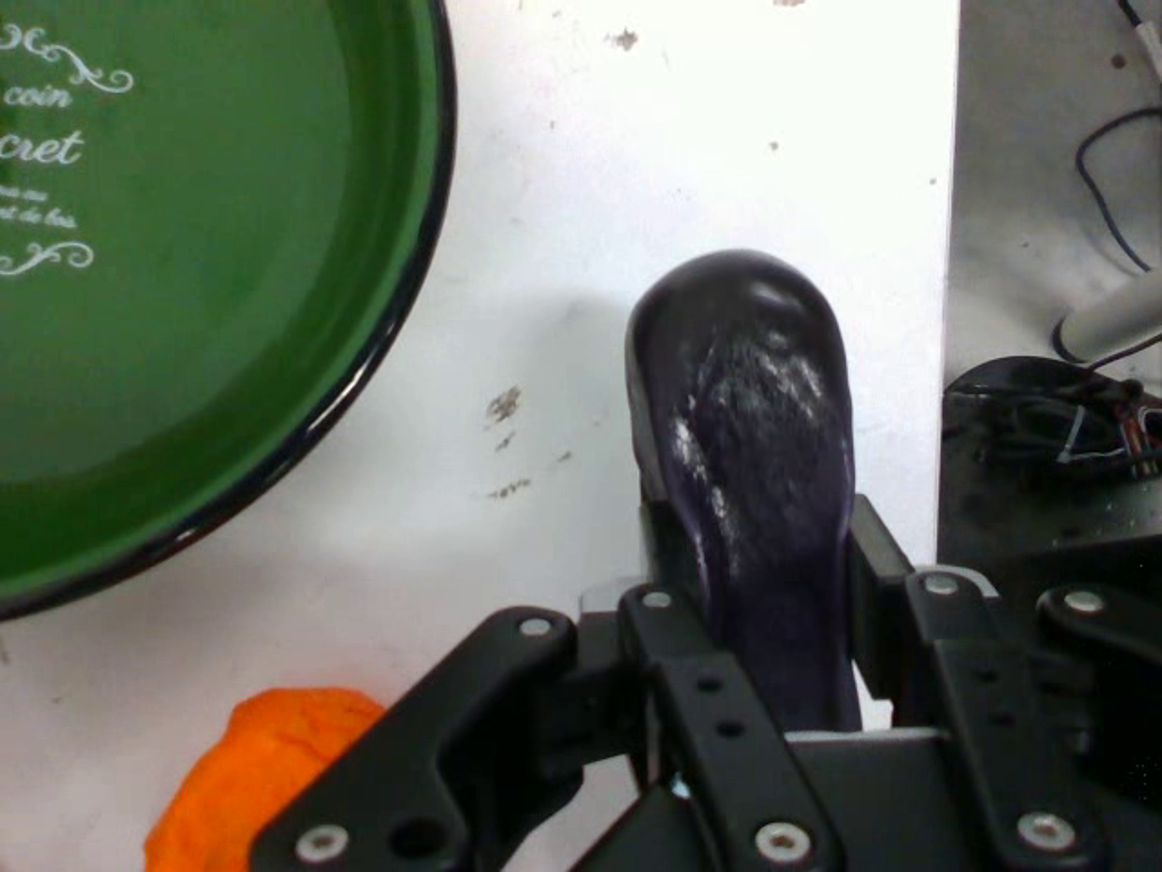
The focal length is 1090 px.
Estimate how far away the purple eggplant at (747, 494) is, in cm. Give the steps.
Actual span ≈ 3.4 cm
Edge pixels: (647, 502), (853, 486)
Span in the image = √((853 − 647)² + (502 − 486)²) = 207 px
Distance from the camera = focal length × actual span / span in the image = 1090 × 3.4 / 207 = 17.9 cm
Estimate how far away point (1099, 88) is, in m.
0.929
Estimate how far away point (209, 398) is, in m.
0.243
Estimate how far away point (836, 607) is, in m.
0.178
